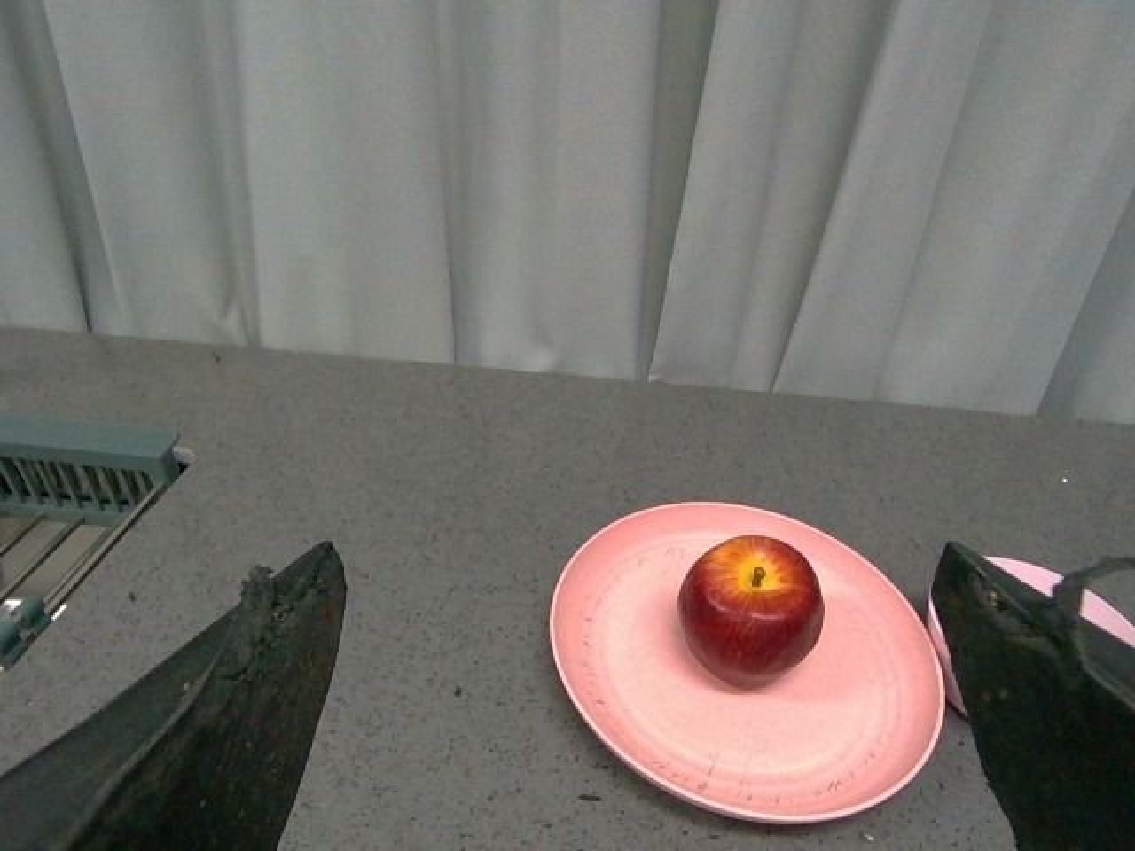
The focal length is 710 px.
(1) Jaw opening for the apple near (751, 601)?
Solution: 3.2 in
